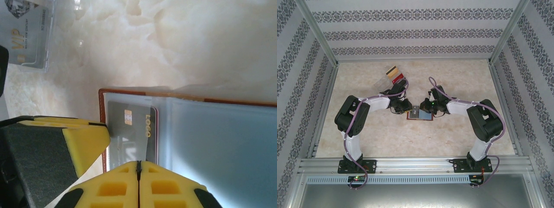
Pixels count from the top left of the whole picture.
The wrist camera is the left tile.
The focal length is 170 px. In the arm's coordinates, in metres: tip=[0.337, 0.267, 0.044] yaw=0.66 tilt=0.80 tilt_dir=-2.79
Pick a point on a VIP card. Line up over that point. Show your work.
VIP card: pixel (26, 35)
Spot straight below the gripper: (169, 151)
Gap right in the image ≈ -0.195 m
Gap up in the image ≈ 0.093 m
Image right, in the arm's axes = (cos(yaw), sin(yaw)) = (cos(0.66), sin(0.66)) = (0.790, 0.613)
Image up, in the arm's axes = (-sin(yaw), cos(yaw)) = (-0.613, 0.790)
Move = gap right * image right + gap up * image up = -0.195 * (0.790, 0.613) + 0.093 * (-0.613, 0.790) = (-0.211, -0.046) m
New position = tip + move = (0.337, 0.267) + (-0.211, -0.046) = (0.126, 0.221) m
Length of the move = sqrt((-0.211)^2 + (-0.046)^2) = 0.216 m
Already lined up (within 0.02 m)? 0.216 >= 0.02, so no
